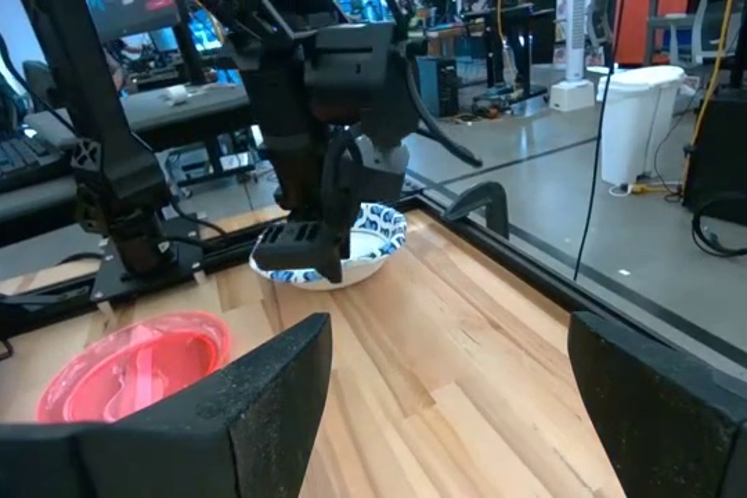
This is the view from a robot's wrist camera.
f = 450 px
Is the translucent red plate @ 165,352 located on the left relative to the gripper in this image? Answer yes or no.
yes
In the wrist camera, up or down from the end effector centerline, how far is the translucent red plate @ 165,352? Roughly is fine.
19 centimeters down
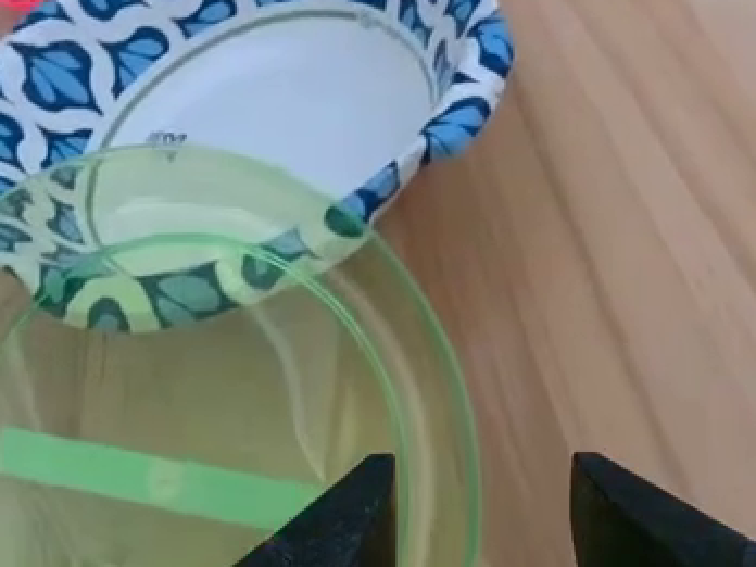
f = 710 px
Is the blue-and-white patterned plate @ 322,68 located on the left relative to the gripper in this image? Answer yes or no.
yes
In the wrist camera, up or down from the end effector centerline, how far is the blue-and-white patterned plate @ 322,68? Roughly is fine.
7 centimeters up
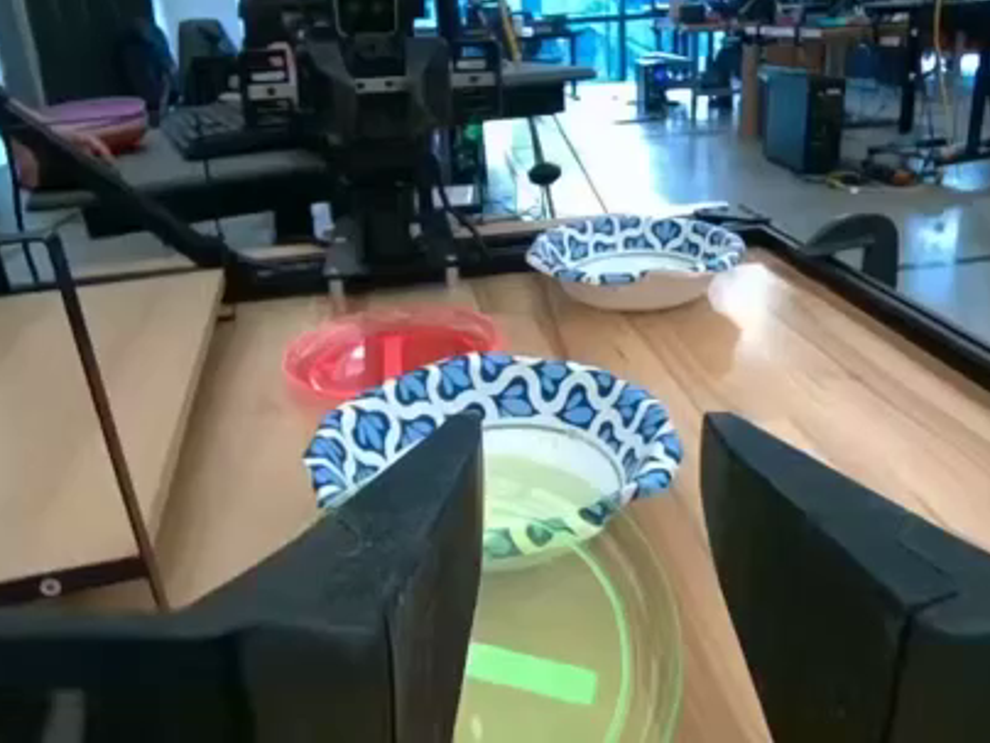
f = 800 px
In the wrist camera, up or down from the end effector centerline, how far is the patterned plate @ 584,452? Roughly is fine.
17 centimeters down
